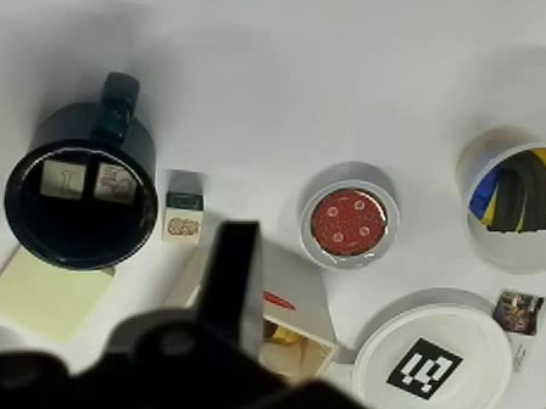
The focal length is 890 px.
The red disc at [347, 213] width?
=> About 6.3 centimeters.
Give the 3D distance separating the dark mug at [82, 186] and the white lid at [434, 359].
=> About 36.6 centimeters.
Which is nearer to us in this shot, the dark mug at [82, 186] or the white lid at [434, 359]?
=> The dark mug.
